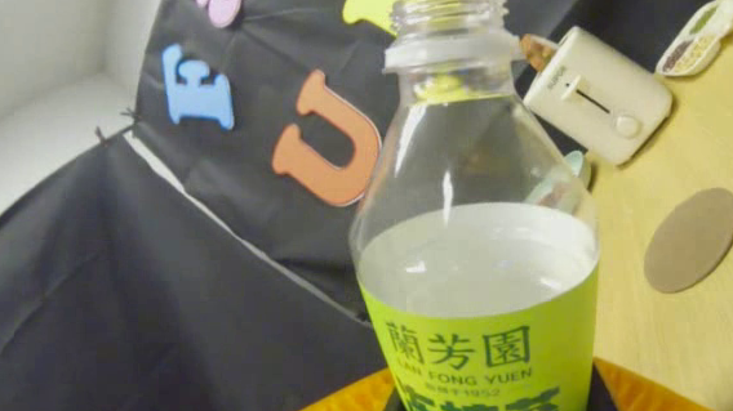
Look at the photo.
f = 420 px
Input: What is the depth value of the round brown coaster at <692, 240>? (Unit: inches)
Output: 9
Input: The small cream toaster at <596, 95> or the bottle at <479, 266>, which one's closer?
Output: bottle
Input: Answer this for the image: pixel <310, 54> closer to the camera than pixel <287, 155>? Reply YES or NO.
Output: YES
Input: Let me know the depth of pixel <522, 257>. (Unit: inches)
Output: 3
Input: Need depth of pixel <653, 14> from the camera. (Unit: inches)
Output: 21
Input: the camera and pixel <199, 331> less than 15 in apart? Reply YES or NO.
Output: NO
